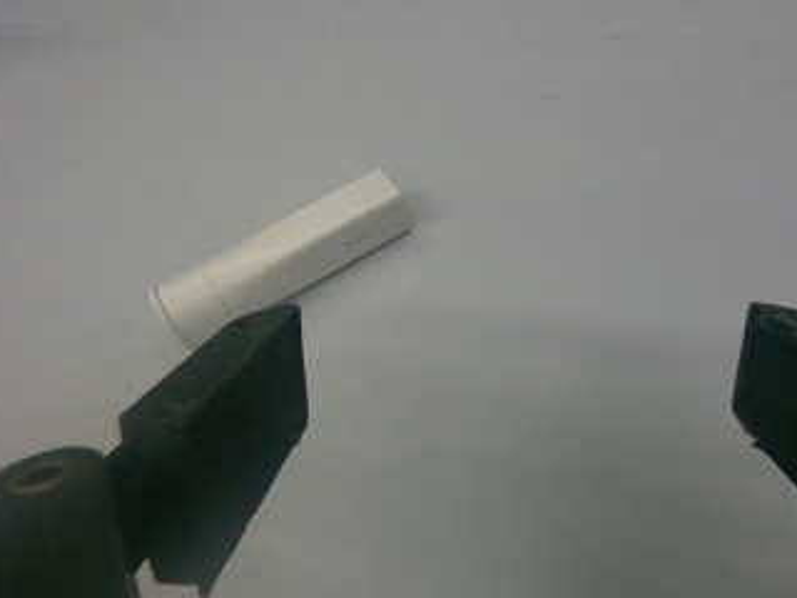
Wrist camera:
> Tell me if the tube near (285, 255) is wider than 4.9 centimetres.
No.
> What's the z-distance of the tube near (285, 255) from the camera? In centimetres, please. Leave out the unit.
18.1
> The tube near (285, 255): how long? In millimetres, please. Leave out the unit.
86
